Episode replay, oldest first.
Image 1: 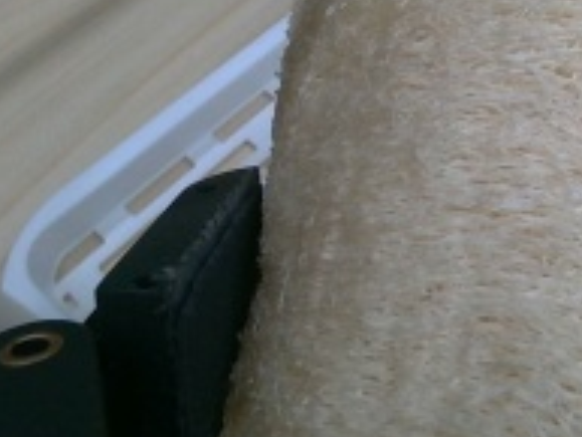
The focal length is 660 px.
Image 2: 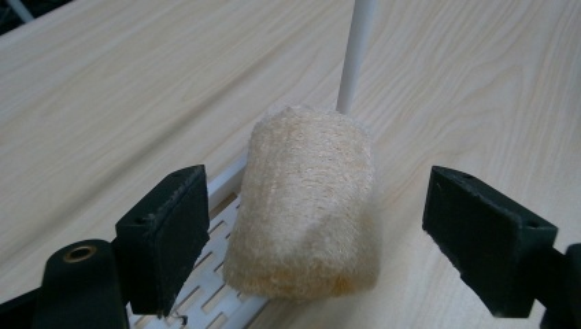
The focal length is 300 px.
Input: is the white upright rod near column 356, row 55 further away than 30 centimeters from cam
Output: No
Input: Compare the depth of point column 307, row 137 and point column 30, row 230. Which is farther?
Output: point column 30, row 230
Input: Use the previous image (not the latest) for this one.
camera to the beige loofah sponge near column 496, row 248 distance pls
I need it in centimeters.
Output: 6.0
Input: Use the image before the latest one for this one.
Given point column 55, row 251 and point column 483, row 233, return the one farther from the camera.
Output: point column 55, row 251
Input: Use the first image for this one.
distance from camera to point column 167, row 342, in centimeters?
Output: 6.7
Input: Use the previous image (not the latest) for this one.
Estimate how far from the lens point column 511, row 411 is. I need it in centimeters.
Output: 5.5
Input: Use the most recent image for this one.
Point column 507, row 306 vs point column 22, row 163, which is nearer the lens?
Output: point column 507, row 306
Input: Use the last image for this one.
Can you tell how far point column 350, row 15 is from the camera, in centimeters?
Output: 27.0
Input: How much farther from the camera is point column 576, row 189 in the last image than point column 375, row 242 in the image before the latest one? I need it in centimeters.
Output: 12.1
